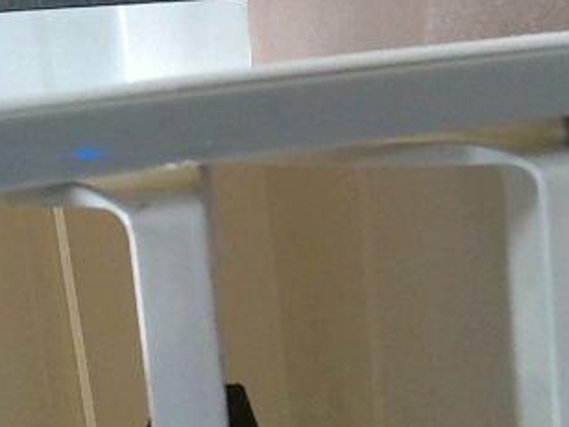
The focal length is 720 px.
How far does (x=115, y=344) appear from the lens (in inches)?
10.58

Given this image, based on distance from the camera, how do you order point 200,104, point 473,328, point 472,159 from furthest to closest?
point 473,328
point 472,159
point 200,104

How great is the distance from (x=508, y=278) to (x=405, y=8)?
0.144 m

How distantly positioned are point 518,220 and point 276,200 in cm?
17.5

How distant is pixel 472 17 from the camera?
206 mm

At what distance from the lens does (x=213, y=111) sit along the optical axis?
9.8 cm

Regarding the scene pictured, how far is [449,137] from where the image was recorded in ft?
0.373

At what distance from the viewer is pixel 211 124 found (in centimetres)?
9.8

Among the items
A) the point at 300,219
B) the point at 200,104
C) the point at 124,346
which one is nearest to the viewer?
the point at 200,104

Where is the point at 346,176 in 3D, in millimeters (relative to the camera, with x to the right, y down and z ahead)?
(23, -14, 274)

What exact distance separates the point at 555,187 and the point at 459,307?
0.369 feet

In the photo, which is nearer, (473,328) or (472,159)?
(472,159)

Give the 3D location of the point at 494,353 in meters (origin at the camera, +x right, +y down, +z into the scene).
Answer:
(0.042, 0.028, 0.148)

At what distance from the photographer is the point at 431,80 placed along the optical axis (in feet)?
0.344

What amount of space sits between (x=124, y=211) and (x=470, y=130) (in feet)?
0.176

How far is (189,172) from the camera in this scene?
106 millimetres

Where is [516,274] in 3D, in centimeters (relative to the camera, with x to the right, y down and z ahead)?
(4.3, 1.1, 13.6)

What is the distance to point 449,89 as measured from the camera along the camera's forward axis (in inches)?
4.17

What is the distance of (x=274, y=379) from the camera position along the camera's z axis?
333mm

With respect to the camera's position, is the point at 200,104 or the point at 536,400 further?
the point at 536,400

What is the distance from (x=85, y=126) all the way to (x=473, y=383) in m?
0.174
